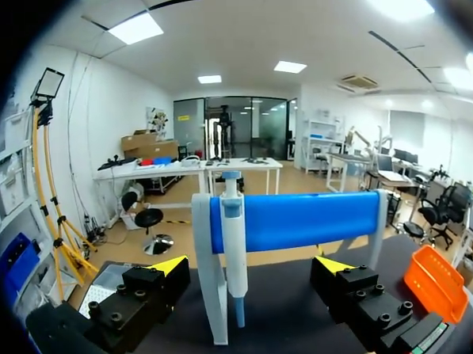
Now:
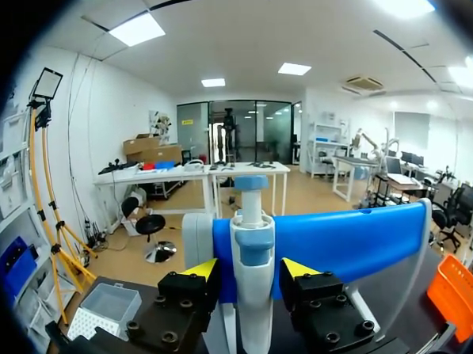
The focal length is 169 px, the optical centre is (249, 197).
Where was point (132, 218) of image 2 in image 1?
[131, 212]
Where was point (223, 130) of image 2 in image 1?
[218, 126]
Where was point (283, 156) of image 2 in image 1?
[278, 152]
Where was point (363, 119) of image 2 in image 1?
[358, 117]
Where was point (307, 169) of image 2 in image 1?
[301, 165]
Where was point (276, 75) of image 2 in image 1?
[272, 73]
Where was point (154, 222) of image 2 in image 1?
[153, 215]
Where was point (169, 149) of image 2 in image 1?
[165, 145]
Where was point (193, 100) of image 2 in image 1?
[190, 96]
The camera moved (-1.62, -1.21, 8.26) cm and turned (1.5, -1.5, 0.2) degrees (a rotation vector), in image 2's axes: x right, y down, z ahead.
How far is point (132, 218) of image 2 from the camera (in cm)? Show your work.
Same point in image 1: (131, 212)
Lens distortion: too large to triangulate
Depth: about 163.2 cm
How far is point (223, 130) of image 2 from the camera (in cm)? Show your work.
Same point in image 1: (218, 126)
Lens distortion: too large to triangulate
Depth: about 279.7 cm
